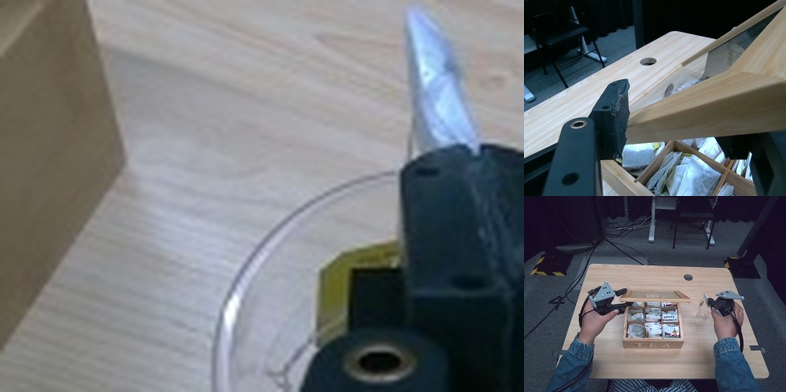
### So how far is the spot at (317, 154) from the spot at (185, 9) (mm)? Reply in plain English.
Straight-line distance, the spot at (317, 154) to the spot at (185, 9): 79 millimetres.

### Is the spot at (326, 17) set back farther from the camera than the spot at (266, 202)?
Yes.

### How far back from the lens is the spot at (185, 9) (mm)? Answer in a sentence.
The distance from the camera to the spot at (185, 9) comes out to 311 millimetres.

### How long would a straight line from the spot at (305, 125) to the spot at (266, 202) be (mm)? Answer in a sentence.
Taking depth into account, the spot at (305, 125) and the spot at (266, 202) are 32 millimetres apart.

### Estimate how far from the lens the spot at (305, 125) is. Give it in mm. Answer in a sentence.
In camera coordinates, the spot at (305, 125) has a depth of 277 millimetres.

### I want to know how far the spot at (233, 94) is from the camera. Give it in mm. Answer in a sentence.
Seen from the camera, the spot at (233, 94) lies at a depth of 287 millimetres.

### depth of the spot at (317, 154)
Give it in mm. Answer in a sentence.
Relative to the camera, the spot at (317, 154) sits at a depth of 271 millimetres.

